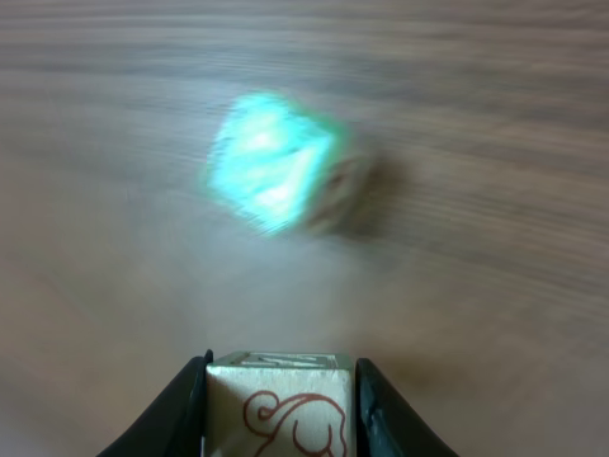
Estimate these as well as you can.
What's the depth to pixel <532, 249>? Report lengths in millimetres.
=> 113
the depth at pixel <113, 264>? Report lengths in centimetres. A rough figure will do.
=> 17
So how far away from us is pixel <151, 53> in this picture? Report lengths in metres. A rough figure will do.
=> 0.16
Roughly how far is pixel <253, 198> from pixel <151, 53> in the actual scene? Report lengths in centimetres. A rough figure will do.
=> 9
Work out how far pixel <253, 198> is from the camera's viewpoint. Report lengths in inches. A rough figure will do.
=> 4
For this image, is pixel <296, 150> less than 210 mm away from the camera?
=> Yes
